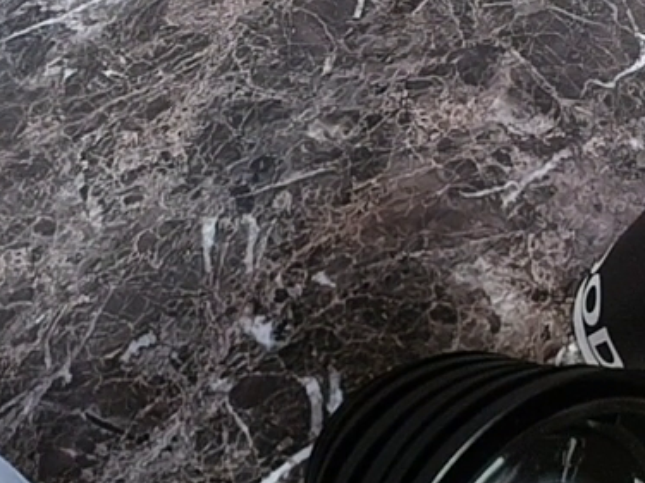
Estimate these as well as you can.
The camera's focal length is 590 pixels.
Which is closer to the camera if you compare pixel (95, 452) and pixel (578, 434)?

Pixel (578, 434)

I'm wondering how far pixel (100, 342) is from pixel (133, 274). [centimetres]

2.9 centimetres

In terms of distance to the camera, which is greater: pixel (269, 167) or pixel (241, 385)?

Pixel (269, 167)

